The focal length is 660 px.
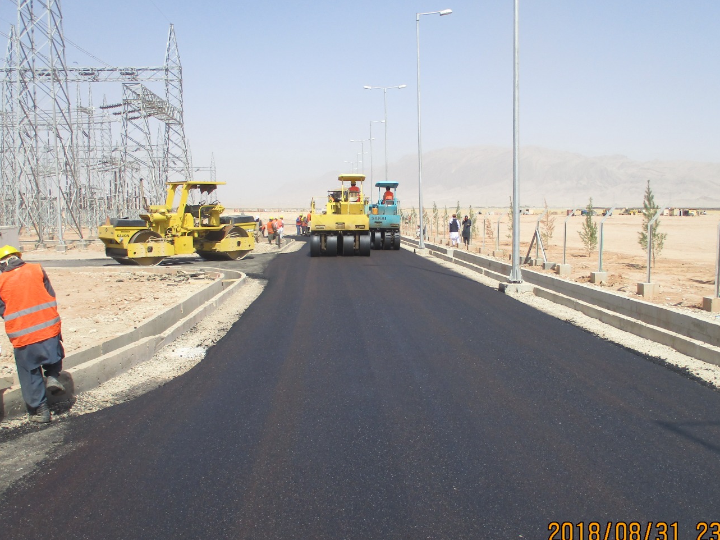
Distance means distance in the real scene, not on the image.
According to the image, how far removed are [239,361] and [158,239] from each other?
16.3 metres

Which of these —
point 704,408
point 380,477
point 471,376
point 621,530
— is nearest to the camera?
point 621,530

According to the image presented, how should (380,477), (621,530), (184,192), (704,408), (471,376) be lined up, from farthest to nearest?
(184,192), (471,376), (704,408), (380,477), (621,530)

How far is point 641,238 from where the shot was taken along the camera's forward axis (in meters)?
20.7

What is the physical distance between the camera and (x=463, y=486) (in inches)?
188

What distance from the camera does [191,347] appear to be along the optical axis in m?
10.1

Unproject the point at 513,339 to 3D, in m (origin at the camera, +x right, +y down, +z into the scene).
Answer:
(2.40, 1.09, 10.20)

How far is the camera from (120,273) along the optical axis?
2132 centimetres

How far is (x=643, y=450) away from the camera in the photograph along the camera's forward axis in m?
5.47

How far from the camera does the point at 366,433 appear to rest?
5980mm

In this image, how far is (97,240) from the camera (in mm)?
39195

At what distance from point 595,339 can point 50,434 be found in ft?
25.5

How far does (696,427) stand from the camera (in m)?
6.03

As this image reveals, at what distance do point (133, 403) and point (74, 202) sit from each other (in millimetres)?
28518

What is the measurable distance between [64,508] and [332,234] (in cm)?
2379

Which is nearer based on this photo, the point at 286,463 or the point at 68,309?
the point at 286,463

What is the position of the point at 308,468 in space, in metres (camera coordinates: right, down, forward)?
(-0.41, 1.58, 5.18)

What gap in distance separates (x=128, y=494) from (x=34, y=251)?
31564 mm

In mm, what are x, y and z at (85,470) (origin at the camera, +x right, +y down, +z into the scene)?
(-2208, 1611, 5281)

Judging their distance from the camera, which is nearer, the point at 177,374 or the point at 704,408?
the point at 704,408

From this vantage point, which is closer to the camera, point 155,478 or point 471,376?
point 155,478

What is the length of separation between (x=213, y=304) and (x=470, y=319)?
5.46 meters

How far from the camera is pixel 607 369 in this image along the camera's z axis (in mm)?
8247
